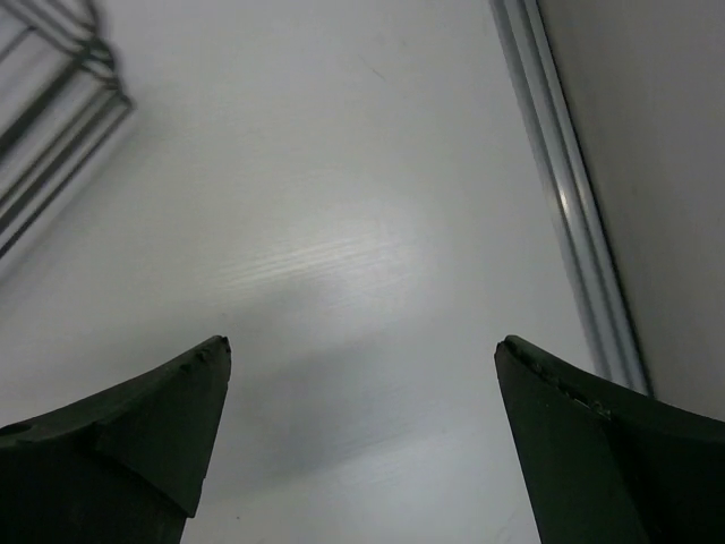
What's the distance from my viewpoint to the spot at column 188, row 226?
A) 14.0 centimeters B) 41.3 centimeters C) 20.0 centimeters D) 28.8 centimeters
Answer: D)
Where along the depth axis is the spot at column 528, row 376, counting from the camera?
A) 2.5 centimeters B) 1.1 centimeters C) 5.4 centimeters D) 11.8 centimeters
Answer: D)
the spot at column 18, row 376 vs the spot at column 554, row 138, which is further away
A) the spot at column 554, row 138 B) the spot at column 18, row 376
Answer: A)
What distance separates the spot at column 444, row 321 from the camera?
A) 20.7 centimeters B) 31.5 centimeters
Answer: B)
Measure the spot at column 18, row 376 to the spot at column 528, row 376, straight line.
A) 29.7 centimeters B) 14.5 centimeters C) 7.0 centimeters D) 3.4 centimeters
Answer: A)
Give me the depth of the spot at column 493, row 332.
A) 32.1 centimeters B) 75.7 centimeters C) 49.3 centimeters
Answer: A)
Depth estimate for the spot at column 401, row 319, please.
A) 31.0 centimeters B) 58.9 centimeters C) 16.3 centimeters D) 8.6 centimeters
Answer: A)
